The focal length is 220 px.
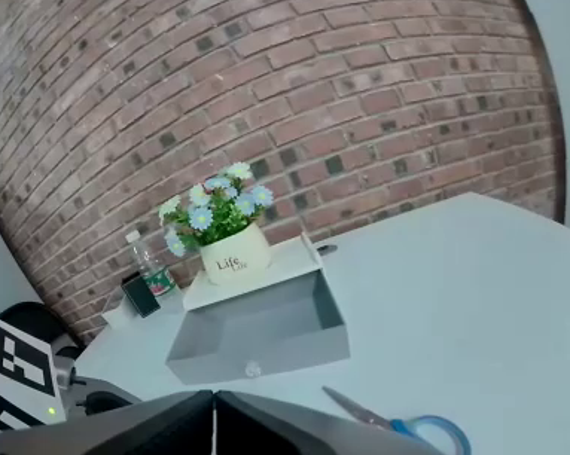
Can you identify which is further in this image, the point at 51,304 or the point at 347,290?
the point at 51,304

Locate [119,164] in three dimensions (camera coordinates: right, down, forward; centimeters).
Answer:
(-44.7, -20.6, 52.6)

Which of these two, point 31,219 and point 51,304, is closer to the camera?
point 31,219

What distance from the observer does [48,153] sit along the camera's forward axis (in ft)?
1.555

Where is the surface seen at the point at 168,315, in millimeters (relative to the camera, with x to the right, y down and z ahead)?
(-285, 216, 469)

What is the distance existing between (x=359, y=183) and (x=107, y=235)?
757 mm

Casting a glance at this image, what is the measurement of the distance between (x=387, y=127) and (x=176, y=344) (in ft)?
2.235

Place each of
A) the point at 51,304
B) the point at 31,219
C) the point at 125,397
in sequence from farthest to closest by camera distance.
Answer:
the point at 51,304 > the point at 31,219 > the point at 125,397

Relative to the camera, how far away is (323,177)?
0.601 metres

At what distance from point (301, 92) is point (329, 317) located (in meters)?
0.515

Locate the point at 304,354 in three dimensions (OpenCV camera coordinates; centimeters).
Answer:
(2.8, 14.1, 22.9)

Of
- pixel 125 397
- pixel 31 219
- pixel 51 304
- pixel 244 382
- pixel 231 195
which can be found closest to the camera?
pixel 125 397

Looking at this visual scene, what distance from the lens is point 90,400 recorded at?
0.106m

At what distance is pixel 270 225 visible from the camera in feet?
2.019

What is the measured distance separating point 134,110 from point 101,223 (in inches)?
14.07

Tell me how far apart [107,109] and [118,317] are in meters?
0.613

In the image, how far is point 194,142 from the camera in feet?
1.782

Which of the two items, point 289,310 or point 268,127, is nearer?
point 289,310

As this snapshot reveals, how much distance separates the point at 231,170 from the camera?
0.333m

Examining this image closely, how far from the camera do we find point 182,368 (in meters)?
0.227

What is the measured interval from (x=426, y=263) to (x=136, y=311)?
0.737 meters

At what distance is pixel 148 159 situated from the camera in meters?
0.537

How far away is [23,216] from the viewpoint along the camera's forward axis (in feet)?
1.623
